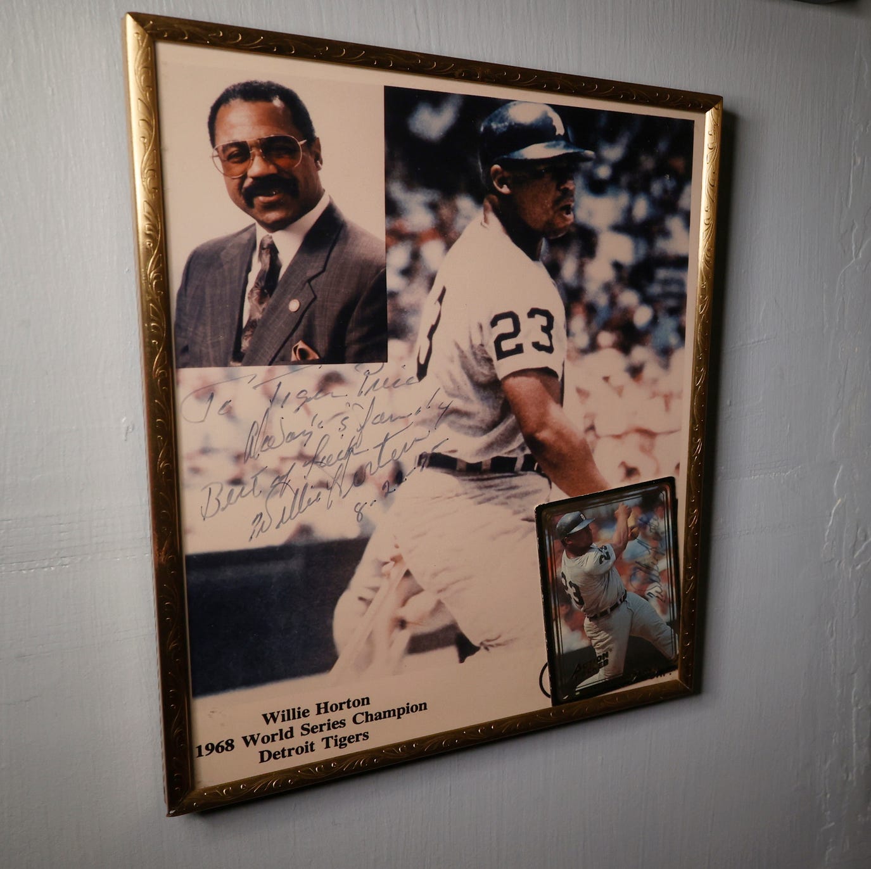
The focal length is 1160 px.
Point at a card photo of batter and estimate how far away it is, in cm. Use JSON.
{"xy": [610, 588], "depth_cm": 49.7}
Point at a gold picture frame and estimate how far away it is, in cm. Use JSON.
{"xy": [203, 439], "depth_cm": 42.0}
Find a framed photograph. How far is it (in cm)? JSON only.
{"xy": [405, 392], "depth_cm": 44.7}
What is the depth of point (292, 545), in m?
0.436
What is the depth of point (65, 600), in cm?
41.7
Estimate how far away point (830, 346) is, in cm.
54.5
